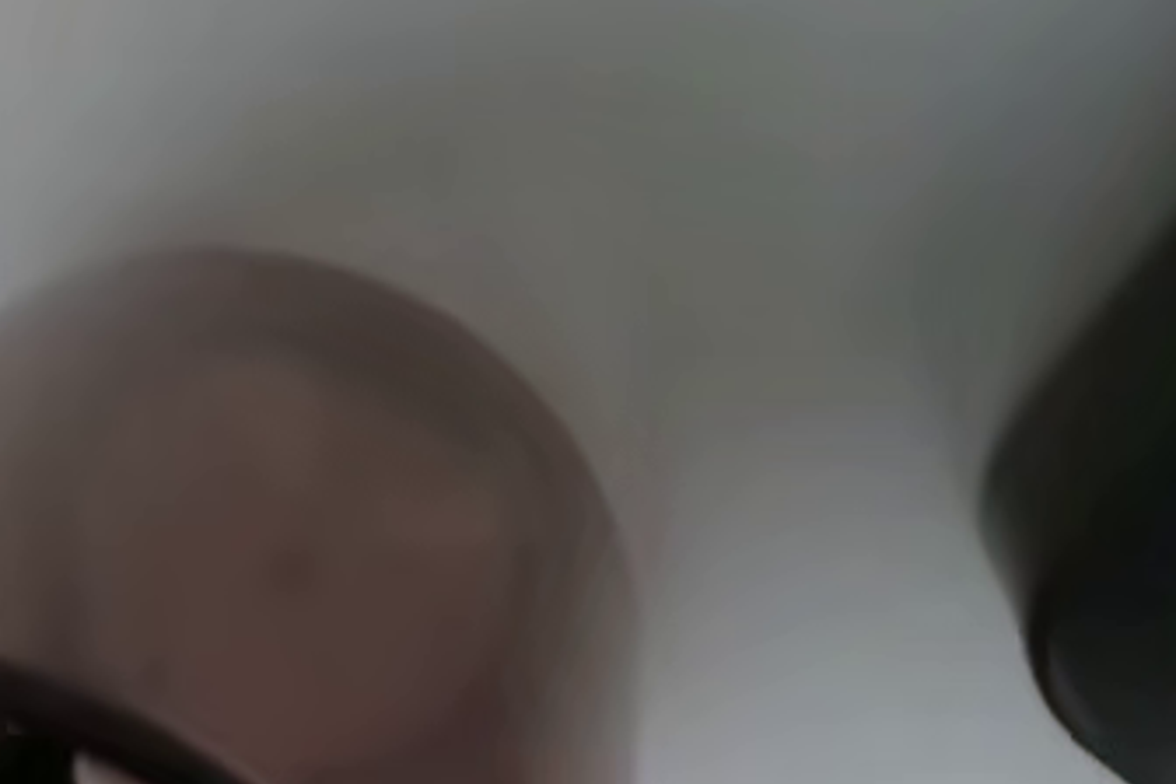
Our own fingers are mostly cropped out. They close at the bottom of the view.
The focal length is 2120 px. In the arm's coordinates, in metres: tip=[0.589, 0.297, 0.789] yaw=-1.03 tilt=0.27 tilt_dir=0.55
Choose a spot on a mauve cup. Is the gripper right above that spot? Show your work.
Mauve cup: at (225, 526)
Spot straight below the gripper: (734, 510)
Gap right in the image ≈ -0.043 m
Gap up in the image ≈ -0.002 m
Image right, in the arm's axes = (cos(yaw), sin(yaw)) = (cos(-1.03), sin(-1.03)) = (0.515, -0.857)
Image up, in the arm's axes = (-sin(yaw), cos(yaw)) = (0.857, 0.515)
Move = gap right × image right + gap up × image up = -0.043 × (0.515, -0.857) + (-0.002) × (0.857, 0.515) = (-0.024, 0.036) m
New position = tip + move = (0.589, 0.297) + (-0.024, 0.036) = (0.565, 0.333) m
Distance to move = √((-0.024)² + 0.036²) = 0.043 m
Lined up (within 0.02 m)? 0.043 ≥ 0.02, so no
